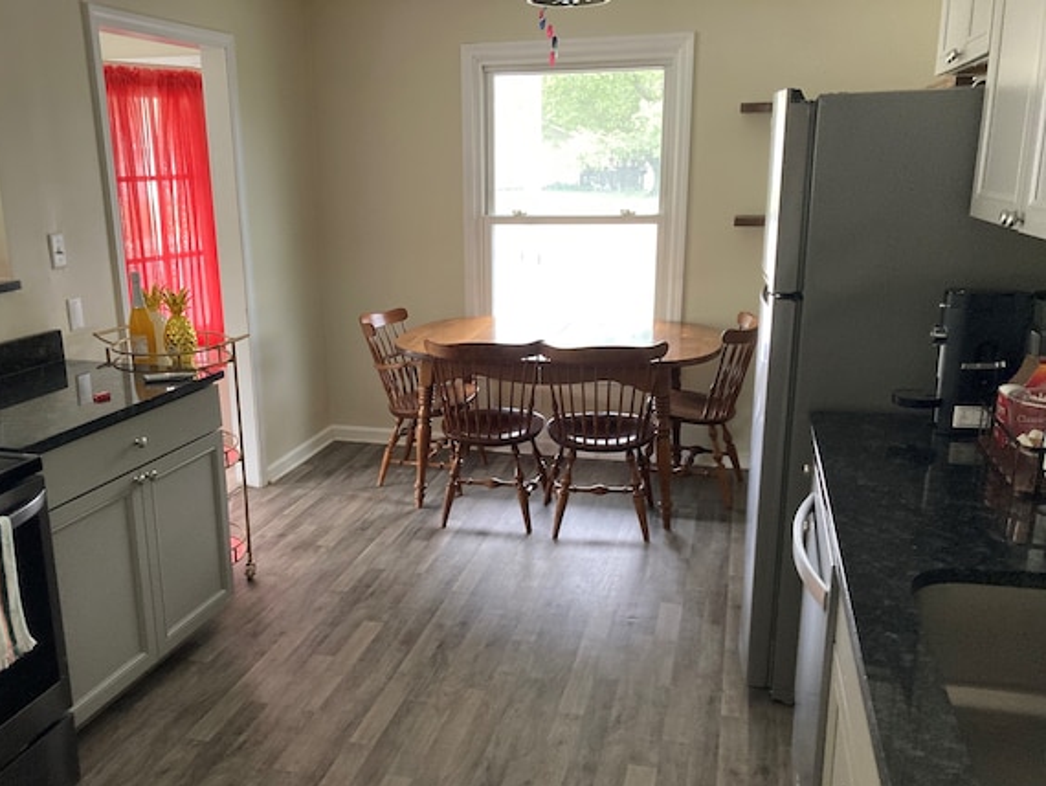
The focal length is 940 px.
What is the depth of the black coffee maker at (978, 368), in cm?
223.6
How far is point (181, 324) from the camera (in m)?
3.133
